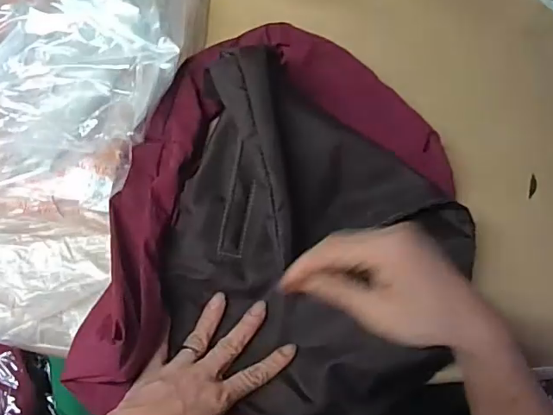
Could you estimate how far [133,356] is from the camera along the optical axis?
0.378 meters

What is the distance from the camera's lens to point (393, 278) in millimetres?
331

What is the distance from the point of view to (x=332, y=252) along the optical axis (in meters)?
0.346

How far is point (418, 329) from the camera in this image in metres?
0.331

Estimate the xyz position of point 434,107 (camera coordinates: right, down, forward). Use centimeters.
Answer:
(16.5, -9.9, 52.6)

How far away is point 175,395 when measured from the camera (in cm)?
35.8

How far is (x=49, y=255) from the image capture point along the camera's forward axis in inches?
17.26

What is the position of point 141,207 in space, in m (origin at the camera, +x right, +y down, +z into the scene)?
(-0.111, 0.001, 0.429)

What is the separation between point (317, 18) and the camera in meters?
0.550

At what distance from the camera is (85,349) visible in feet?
1.255

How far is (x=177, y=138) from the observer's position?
46.0 cm
